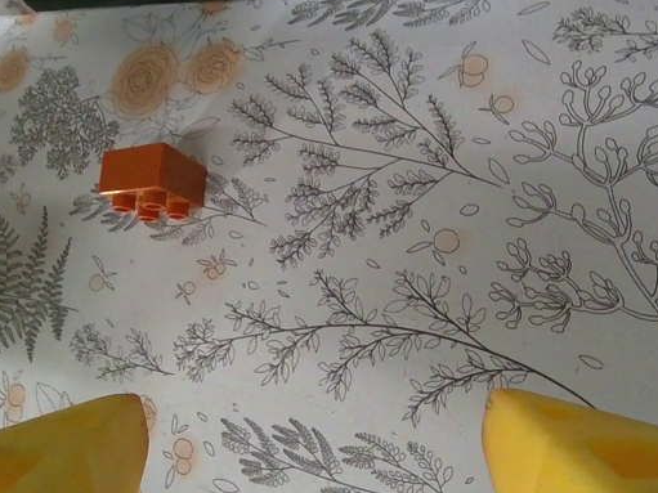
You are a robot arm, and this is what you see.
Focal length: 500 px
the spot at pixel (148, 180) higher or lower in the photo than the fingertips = higher
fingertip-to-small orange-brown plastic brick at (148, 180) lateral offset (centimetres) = left by 6.3
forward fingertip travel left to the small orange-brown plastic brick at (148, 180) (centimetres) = 11.8
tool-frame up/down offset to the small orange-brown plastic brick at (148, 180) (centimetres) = up by 0.4
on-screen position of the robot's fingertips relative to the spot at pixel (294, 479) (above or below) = above
